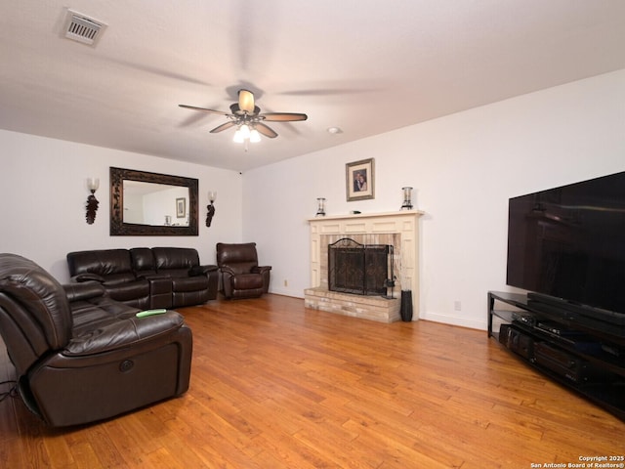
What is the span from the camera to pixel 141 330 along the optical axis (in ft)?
6.08

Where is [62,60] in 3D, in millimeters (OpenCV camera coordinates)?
(-2104, -1470, 2549)

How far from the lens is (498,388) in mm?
2213

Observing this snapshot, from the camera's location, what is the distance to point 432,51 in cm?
245

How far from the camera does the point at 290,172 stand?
19.1 ft

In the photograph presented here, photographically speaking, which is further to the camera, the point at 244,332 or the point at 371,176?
the point at 371,176

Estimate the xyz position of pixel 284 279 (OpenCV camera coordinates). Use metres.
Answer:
(-0.55, 0.89, 5.93)

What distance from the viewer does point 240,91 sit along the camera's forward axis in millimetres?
2939

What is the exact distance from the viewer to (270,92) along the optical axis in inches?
122

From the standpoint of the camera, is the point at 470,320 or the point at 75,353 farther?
the point at 470,320

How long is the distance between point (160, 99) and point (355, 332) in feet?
11.1

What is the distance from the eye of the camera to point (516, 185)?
331 centimetres

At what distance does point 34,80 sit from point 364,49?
3091 millimetres

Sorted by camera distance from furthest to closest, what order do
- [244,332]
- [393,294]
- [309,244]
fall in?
[309,244], [393,294], [244,332]

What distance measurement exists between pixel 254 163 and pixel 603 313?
553 centimetres

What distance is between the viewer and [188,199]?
6.08 metres

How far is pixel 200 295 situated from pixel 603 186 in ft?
16.3

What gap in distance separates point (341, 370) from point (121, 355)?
1.61 meters

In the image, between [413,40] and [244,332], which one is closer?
[413,40]

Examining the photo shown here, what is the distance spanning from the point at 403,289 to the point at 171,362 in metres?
3.03

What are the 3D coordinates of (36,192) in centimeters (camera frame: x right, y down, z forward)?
(-409, -62, 448)

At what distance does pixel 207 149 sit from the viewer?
5156 millimetres

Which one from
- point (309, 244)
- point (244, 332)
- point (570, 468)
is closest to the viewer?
point (570, 468)
